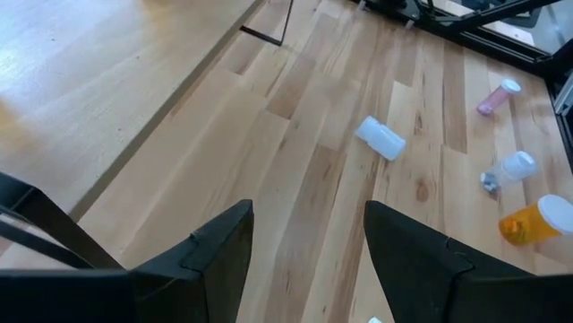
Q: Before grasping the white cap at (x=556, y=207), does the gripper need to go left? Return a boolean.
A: False
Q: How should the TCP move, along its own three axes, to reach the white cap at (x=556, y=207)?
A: Right: 293 mm / down: 102 mm / forward: 194 mm
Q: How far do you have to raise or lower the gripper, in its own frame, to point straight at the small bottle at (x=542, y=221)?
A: Down: 115 mm
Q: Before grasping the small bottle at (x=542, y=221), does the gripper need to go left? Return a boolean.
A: False
